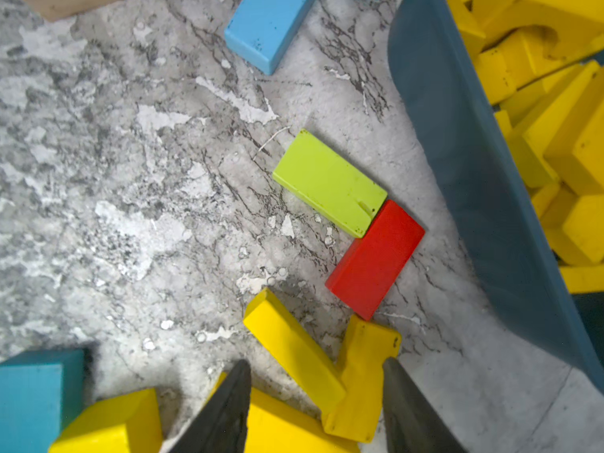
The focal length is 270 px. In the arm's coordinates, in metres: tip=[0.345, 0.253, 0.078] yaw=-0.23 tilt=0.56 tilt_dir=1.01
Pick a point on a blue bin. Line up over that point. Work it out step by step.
Blue bin: at (462, 178)
Where the gripper would land: (301, 335)
Error right in the image ~ 0.083 m
Error up in the image ~ 0.077 m
Image right, in the arm's axes = (cos(yaw), sin(yaw)) = (cos(-0.23), sin(-0.23)) = (0.974, -0.228)
Image up, in the arm's axes = (-sin(yaw), cos(yaw)) = (0.228, 0.974)
Move = error right * image right + error up * image up = 0.083 * (0.974, -0.228) + 0.077 * (0.228, 0.974) = (0.098, 0.056) m
Target = tip + move = (0.345, 0.253) + (0.098, 0.056) = (0.443, 0.309) m
Distance to move = sqrt(0.098**2 + 0.056**2) = 0.113 m
Lined up already (within 0.02 m)? 0.113 >= 0.02, so no
